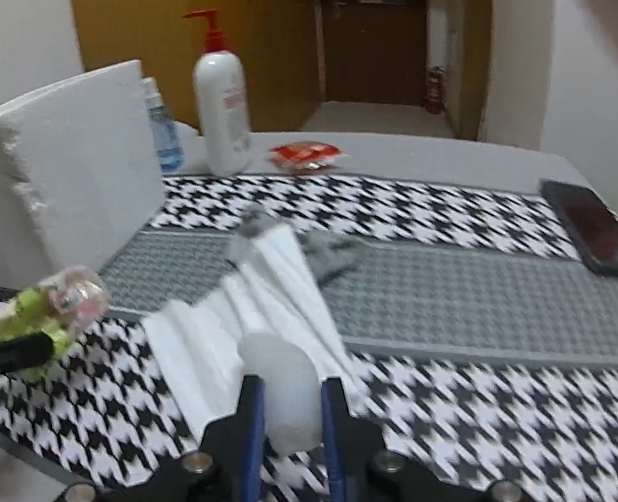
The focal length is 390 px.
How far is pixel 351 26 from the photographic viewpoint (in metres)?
3.300

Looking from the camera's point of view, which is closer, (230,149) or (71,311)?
(71,311)

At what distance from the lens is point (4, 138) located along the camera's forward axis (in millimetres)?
191

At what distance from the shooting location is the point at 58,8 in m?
1.165

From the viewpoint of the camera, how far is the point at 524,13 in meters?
1.152

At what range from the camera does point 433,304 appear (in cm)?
25.4

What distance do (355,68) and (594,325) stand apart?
3.810 metres

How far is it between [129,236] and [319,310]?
0.707ft

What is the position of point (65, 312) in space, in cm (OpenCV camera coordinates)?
(-13.4, 3.1, 18.2)

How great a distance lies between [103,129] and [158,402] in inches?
9.00

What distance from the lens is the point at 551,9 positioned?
89.9 centimetres

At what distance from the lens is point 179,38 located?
1.297 m

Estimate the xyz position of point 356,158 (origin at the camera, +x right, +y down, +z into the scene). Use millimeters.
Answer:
(59, -115, 470)

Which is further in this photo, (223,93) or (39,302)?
(223,93)

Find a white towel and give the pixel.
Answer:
(253,325)

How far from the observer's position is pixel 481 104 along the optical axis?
2.447 meters

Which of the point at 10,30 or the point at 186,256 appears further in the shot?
the point at 10,30

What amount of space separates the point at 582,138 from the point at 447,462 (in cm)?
137.7
